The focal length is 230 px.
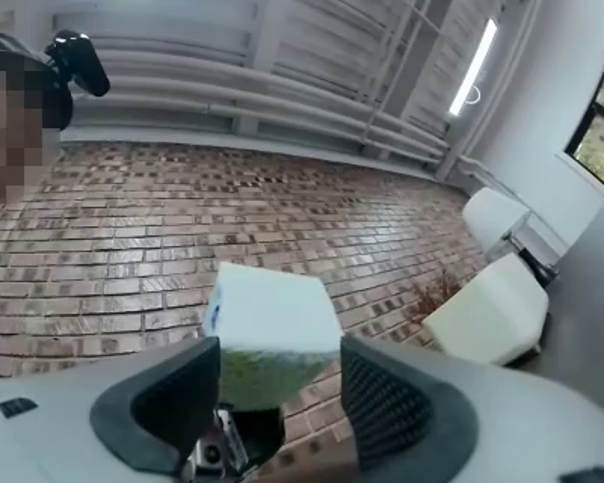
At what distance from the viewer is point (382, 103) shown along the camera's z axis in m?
2.035

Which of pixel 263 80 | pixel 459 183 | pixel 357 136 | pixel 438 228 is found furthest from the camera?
pixel 459 183

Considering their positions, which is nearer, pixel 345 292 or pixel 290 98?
pixel 345 292

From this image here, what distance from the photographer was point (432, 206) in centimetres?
198.7

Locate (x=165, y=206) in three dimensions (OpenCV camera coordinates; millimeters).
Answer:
(-541, -138, 804)

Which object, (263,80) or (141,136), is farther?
(263,80)

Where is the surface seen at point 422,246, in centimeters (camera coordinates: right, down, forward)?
(71.7, 3.6, 130.1)

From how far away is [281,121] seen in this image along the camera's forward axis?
155.7cm

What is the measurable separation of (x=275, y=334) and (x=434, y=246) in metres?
1.489

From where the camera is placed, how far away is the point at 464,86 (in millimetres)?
1784

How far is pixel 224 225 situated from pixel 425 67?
2.553 m

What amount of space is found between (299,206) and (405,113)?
2.001 m

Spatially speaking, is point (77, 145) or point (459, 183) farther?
point (459, 183)

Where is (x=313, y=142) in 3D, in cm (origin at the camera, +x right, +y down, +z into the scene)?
(13.0, -103.1, 226.3)

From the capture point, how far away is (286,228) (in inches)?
38.20

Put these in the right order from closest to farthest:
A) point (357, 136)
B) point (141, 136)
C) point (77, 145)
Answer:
1. point (77, 145)
2. point (141, 136)
3. point (357, 136)

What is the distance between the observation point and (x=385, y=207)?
1.520 metres

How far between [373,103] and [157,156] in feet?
7.007

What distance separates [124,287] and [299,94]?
1.902 metres

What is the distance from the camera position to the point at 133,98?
3.278ft

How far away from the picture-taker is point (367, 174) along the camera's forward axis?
75.74 inches

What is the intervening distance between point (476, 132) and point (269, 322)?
348.6cm

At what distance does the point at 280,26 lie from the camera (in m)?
1.191
